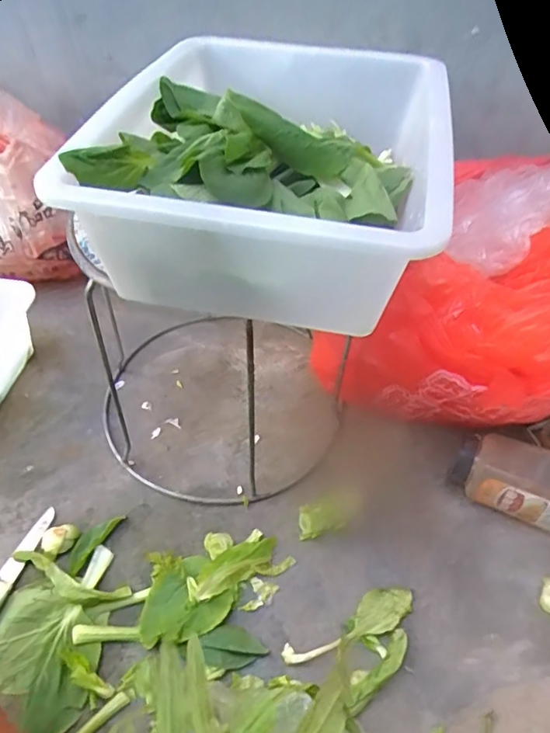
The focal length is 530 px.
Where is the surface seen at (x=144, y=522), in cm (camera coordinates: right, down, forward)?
(-15.8, 18.8, 63.9)

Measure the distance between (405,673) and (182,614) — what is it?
23.6 centimetres

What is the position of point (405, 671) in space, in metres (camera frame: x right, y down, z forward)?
(0.133, 0.310, 0.538)

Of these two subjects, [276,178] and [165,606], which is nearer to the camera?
[276,178]

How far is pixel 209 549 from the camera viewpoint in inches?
23.88

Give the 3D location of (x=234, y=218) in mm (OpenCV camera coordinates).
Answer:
(-28, -100, 358)

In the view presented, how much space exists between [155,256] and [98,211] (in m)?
0.050

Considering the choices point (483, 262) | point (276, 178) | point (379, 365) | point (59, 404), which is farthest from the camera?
point (59, 404)

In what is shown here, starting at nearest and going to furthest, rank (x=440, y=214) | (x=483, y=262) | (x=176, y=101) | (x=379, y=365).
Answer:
(x=440, y=214) → (x=176, y=101) → (x=483, y=262) → (x=379, y=365)

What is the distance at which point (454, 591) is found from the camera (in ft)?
1.963

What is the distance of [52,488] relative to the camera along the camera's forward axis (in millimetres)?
652

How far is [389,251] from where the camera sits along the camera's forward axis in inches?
14.09

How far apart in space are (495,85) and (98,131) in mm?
589

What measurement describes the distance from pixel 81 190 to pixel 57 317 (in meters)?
0.491

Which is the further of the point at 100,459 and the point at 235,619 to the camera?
the point at 100,459

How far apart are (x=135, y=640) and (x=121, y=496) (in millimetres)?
168

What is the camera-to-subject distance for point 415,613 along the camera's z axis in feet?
1.900

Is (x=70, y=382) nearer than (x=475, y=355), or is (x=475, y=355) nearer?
(x=475, y=355)

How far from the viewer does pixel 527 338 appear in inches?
20.32

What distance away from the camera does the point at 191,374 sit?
790 millimetres

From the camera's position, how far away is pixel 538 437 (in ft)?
2.431

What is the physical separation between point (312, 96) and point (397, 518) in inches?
20.46

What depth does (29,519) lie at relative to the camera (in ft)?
2.083
